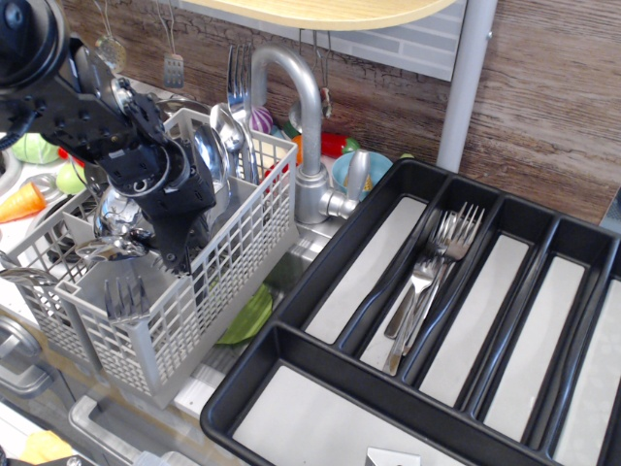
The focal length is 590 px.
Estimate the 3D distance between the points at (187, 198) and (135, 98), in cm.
8.8
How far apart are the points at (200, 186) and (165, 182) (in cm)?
2.4
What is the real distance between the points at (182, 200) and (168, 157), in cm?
3.4
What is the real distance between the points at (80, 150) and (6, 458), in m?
0.16
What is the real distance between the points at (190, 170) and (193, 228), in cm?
6.0
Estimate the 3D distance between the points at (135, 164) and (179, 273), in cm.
9.2
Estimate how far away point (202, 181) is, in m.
0.38
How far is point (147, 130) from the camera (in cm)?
32.8
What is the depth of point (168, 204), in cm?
39.0
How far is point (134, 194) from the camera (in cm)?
36.1
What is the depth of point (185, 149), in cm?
37.1
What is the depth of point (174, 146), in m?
0.37
